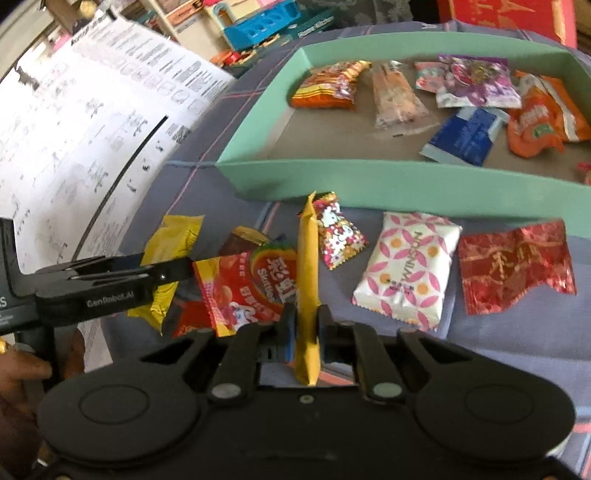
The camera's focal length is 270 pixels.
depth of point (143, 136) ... 44.4 centimetres
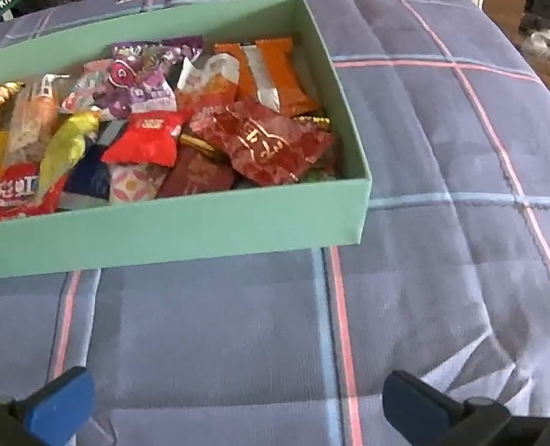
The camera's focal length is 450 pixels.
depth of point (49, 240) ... 24.3 centimetres
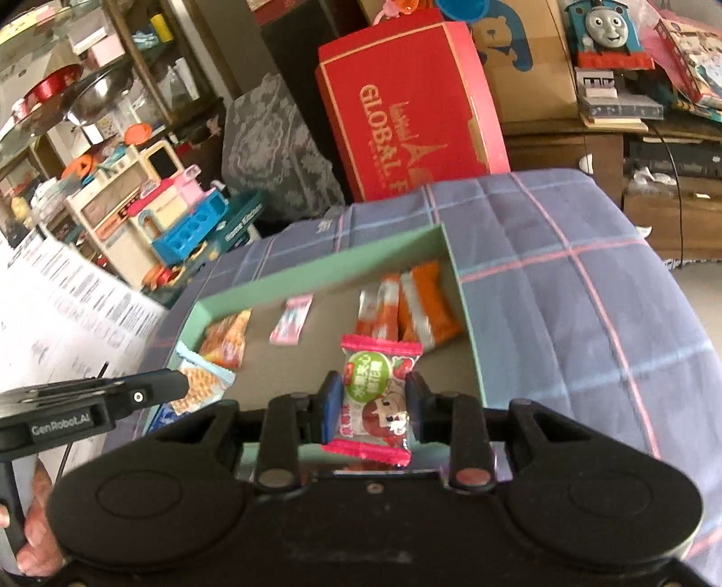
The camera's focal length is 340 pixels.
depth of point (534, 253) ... 36.6 centimetres
